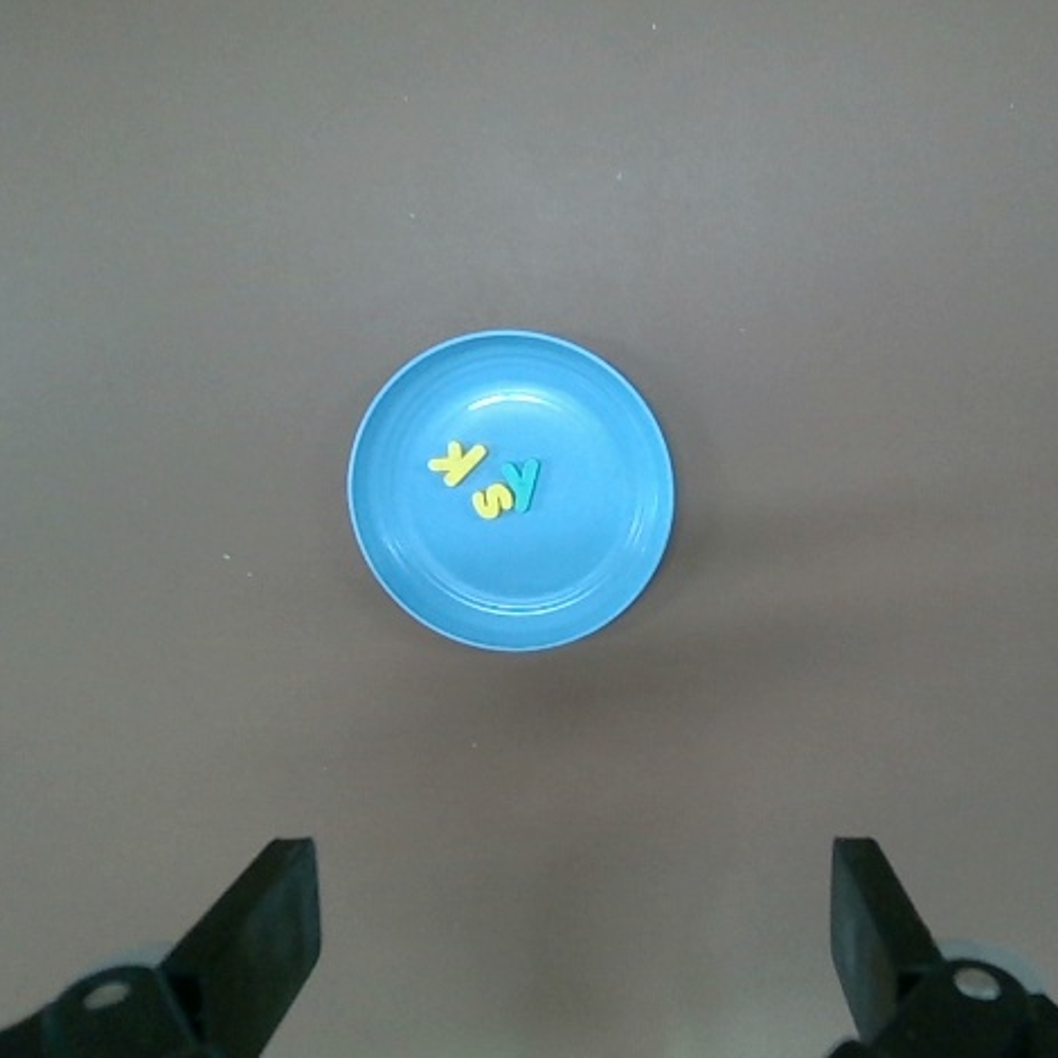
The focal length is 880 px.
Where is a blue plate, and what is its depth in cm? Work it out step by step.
Position in the image: (518, 545)
Endpoints: (347, 490), (671, 490)
Apparent span = 671 - 347 = 324 px
True span: about 19.7 cm
Distance = focal length * true span / apparent span = 880 * 19.7 / 324 = 53.5 cm
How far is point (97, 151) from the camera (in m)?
0.511
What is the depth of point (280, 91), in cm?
50.6
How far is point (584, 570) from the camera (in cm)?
55.6
